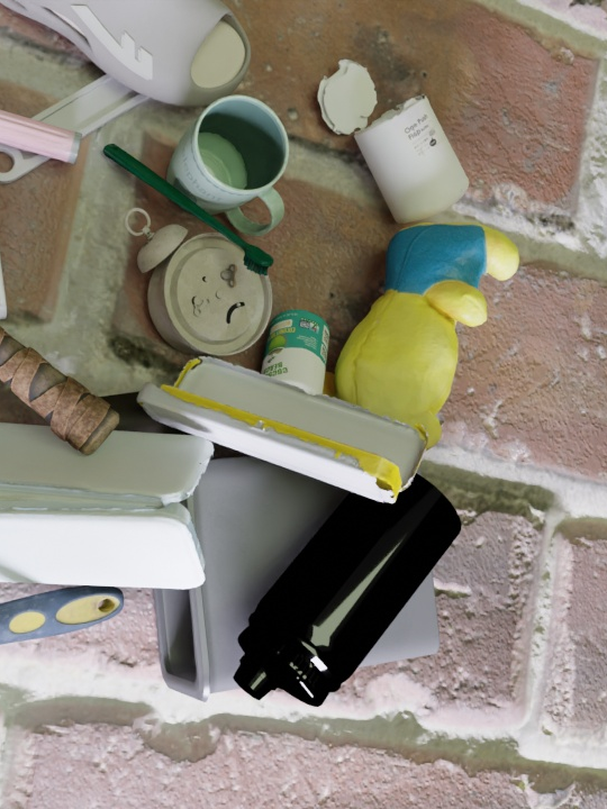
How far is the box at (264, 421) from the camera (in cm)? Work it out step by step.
Endpoints: (144, 386), (411, 481)
Physical size ≈ 21.7 cm
Size in pixels = √((411 − 144)² + (481 − 386)²) = 283 px
Focal length ≈ 1030 px
Distance from the camera = focal length × physical size ÷ size in pixels = 1030 × 21.7 ÷ 283 = 79.0 cm
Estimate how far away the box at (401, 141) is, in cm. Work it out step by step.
Endpoints: (340, 60), (446, 210)
Physical size ≈ 17.1 cm
Size in pixels = √((446 − 340)² + (210 − 60)²) = 184 px
Distance from the camera = focal length × physical size ÷ size in pixels = 1030 × 17.1 ÷ 184 = 95.7 cm
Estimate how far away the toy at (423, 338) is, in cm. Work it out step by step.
Endpoints: (469, 223), (378, 415)
Physical size ≈ 18.7 cm
Size in pixels = √((469 − 378)² + (415 − 223)²) = 212 px
Distance from the camera = focal length × physical size ÷ size in pixels = 1030 × 18.7 ÷ 212 = 90.9 cm
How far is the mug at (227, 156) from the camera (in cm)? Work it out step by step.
Endpoints: (240, 95), (241, 233)
Physical size ≈ 11.8 cm
Size in pixels = √((241 − 240)² + (233 − 95)²) = 138 px
Distance from the camera = focal length × physical size ÷ size in pixels = 1030 × 11.8 ÷ 138 = 88.1 cm
